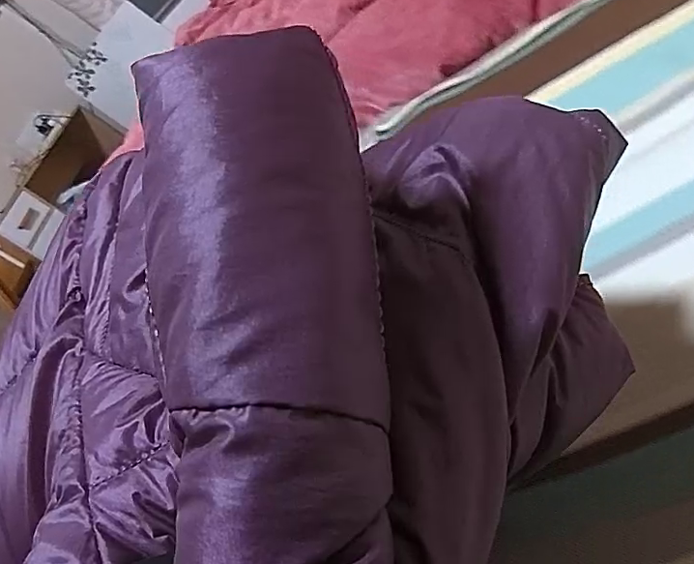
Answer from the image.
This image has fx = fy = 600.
Camera-to-surface at [305, 539] range in centimeters? Reply in plain English. Seen from the camera, the surface at [305, 539] lies at a depth of 7.0 centimeters.
distance from camera to the surface at [606, 481] in centimeters? Reply in plain English. From where the picture was taken, the surface at [606, 481] is about 17.0 centimeters away.
The surface at [573, 361] to the surface at [358, 284], how far in centimeters? Reply in plain English. From the surface at [573, 361] to the surface at [358, 284] it is 6.3 centimeters.
What's the z-distance of the surface at [358, 284] from the camera in centimeters? Reply in plain English. The estimated depth of the surface at [358, 284] from the camera is 8.3 centimeters.
From this vantage point, how far off is the surface at [275, 266] in centimeters? Reply in plain English. Relative to the camera, the surface at [275, 266] sits at a depth of 8.1 centimeters.
